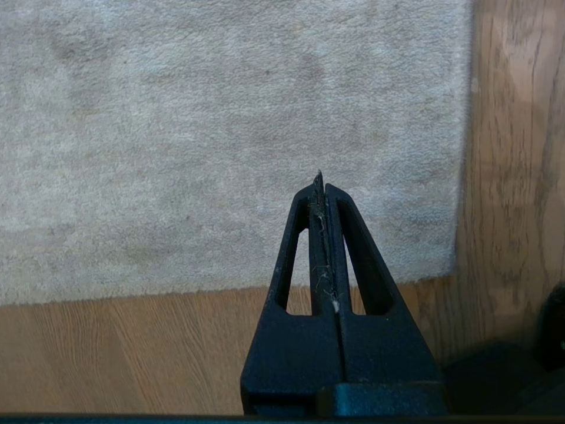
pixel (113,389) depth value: 25 in
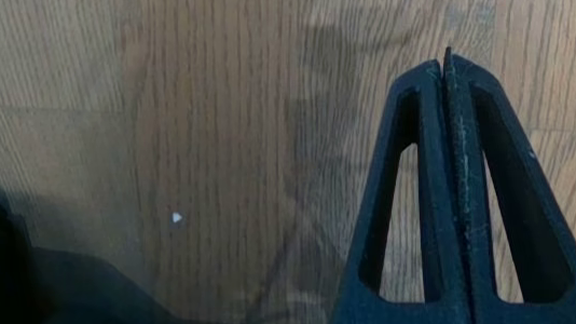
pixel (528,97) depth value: 17 in
